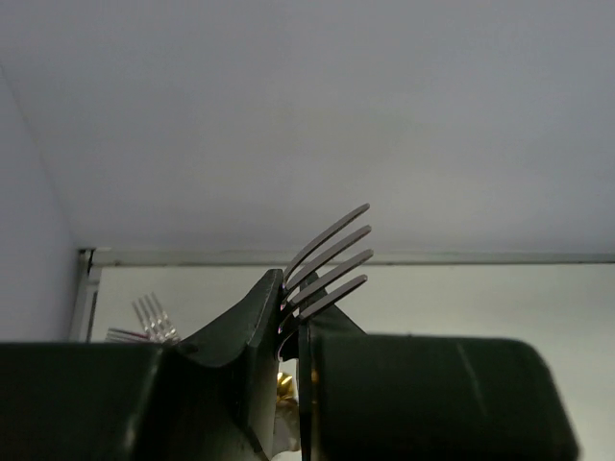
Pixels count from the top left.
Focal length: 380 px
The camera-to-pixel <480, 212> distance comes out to 63 centimetres.
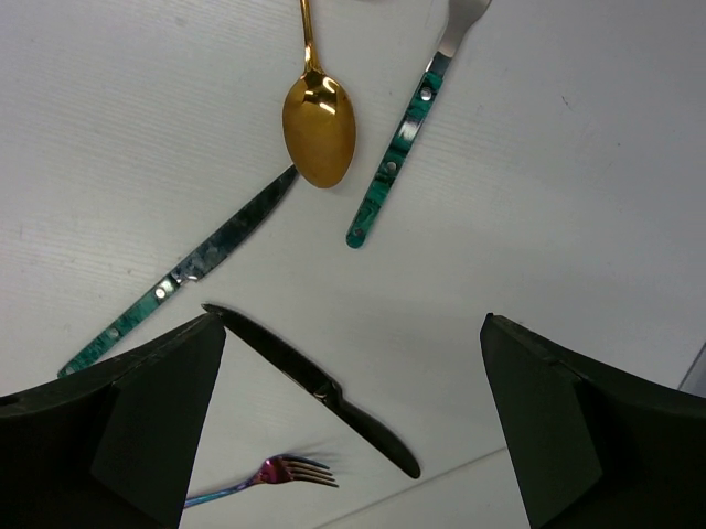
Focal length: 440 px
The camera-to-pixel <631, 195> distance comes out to 29 centimetres.
